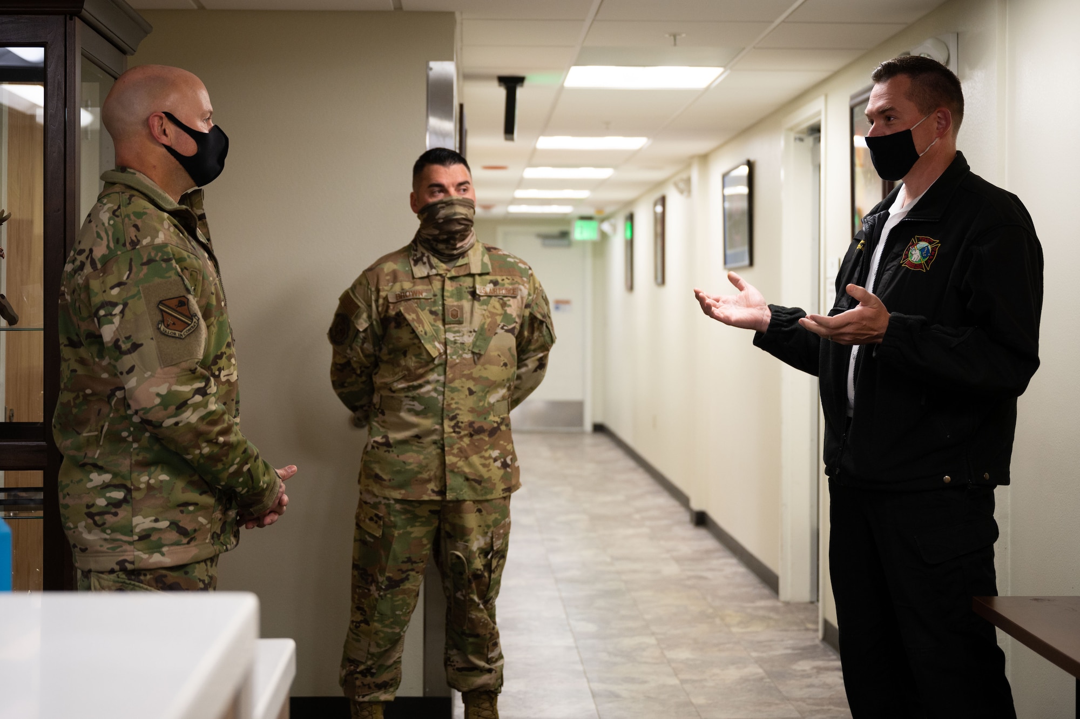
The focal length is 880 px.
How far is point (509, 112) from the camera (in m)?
3.947
